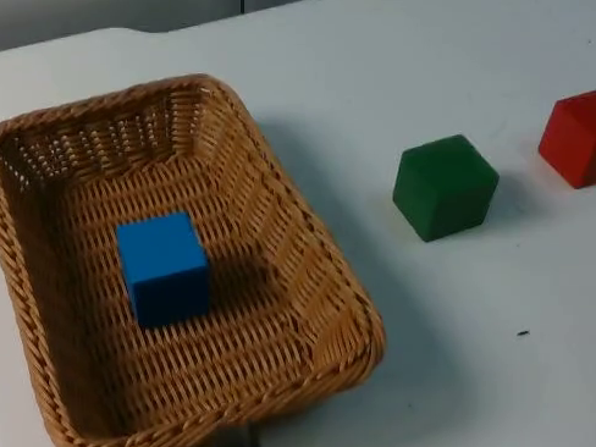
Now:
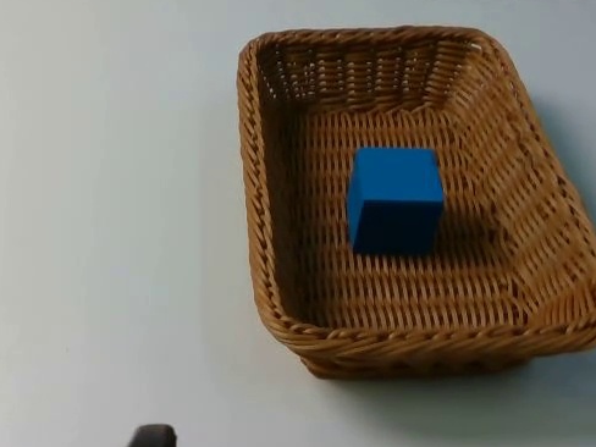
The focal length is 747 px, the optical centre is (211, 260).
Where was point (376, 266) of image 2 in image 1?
[166, 336]
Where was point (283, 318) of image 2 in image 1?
[77, 440]
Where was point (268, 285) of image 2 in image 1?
[54, 407]
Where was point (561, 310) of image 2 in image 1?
[334, 342]
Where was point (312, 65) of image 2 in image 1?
[56, 142]
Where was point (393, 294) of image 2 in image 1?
[188, 362]
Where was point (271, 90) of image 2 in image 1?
[22, 178]
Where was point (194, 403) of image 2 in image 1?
out of view
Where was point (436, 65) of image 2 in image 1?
[175, 115]
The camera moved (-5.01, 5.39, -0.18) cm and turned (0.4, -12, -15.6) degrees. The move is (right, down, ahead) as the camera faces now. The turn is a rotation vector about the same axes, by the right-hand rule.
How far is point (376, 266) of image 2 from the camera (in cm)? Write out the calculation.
Match in image 1: (166, 336)
Lens distortion: small
Corrected for the turn = (166, 336) rotated by (-0.4, 12, 15.6) degrees = (302, 348)
Parallax in y = 348 − 266 = 82 px
Pixels from centre = 348 − 260 = 88 px
Depth = (focal length × move down − pixels from centre × move ahead) / parallax = (747 × 5.39 − 88 × (-0.18)) / 82 = (4026.33 − (-15.84)) / 82 = 4042.17 / 82 = 49.3 cm
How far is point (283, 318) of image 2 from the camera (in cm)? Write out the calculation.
Match in image 1: (77, 440)
Lens distortion: small
Corrected for the turn = (77, 440) rotated by (-0.4, 12, 15.6) degrees = (190, 421)
Parallax in y = 421 − 318 = 103 px
Pixels from centre = 421 − 260 = 161 px
Depth = (focal length × move down − pixels from centre × move ahead) / parallax = (747 × 5.39 − 161 × (-0.18)) / 103 = (4026.33 − (-28.98)) / 103 = 4055.31 / 103 = 39.4 cm
